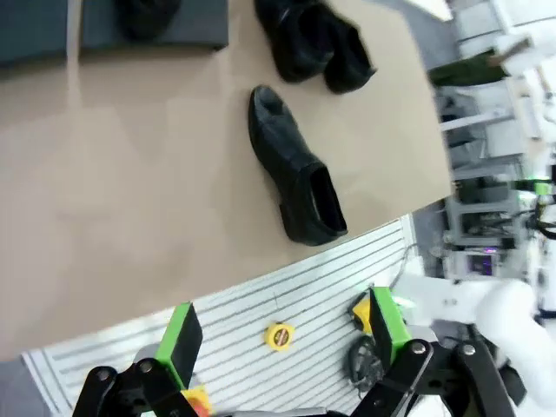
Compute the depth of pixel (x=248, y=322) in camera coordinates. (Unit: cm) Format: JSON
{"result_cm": 63.3}
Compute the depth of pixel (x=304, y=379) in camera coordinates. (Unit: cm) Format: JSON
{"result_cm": 71.0}
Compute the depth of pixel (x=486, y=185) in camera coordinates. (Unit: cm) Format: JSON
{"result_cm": 244.0}
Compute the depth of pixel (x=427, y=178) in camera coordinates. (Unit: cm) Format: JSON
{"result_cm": 78.5}
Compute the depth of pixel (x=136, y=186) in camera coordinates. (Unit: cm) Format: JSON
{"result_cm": 39.7}
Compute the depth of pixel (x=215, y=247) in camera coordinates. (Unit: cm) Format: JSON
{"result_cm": 45.8}
